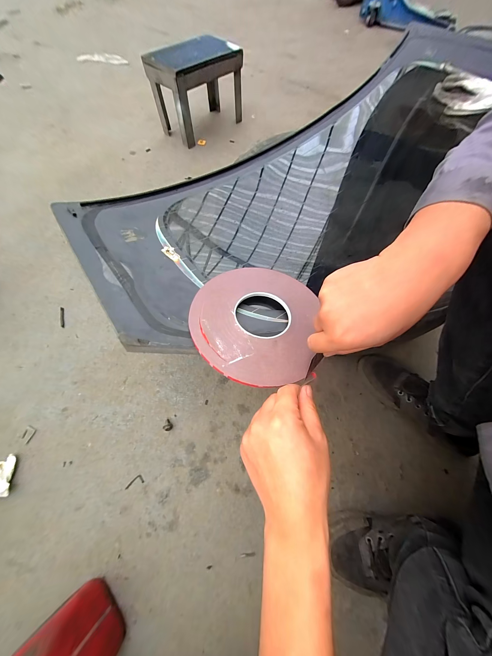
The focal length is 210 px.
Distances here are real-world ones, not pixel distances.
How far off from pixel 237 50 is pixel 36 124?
35.83 inches

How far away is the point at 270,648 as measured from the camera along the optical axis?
139 millimetres

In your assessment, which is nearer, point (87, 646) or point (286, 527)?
point (286, 527)

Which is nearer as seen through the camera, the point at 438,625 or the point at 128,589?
the point at 438,625

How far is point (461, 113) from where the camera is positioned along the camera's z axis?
1.878 ft

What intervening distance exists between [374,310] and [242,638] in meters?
0.561

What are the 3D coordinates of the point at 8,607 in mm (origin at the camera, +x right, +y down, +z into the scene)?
(-397, 469, 360)

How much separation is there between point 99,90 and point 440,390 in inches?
68.44

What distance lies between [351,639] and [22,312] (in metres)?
0.975

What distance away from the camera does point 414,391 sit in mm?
439

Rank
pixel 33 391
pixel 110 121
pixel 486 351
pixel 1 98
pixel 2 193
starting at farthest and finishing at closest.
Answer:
pixel 1 98, pixel 110 121, pixel 2 193, pixel 33 391, pixel 486 351

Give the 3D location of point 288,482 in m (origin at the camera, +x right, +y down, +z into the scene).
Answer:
(0.035, 0.127, 0.176)

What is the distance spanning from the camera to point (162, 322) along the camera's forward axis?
0.282 metres

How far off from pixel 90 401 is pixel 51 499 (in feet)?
0.601

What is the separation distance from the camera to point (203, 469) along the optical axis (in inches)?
17.53

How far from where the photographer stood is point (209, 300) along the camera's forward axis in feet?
1.016

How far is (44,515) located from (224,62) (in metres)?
1.418

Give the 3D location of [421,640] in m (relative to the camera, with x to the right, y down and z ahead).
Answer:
(0.115, 0.204, 0.140)

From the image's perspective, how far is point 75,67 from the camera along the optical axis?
1.092m

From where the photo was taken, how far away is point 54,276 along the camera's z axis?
2.059 feet

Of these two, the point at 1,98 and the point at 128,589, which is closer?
the point at 128,589

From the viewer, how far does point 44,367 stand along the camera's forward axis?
521 mm

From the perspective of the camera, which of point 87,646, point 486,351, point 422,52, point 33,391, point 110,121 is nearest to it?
point 486,351
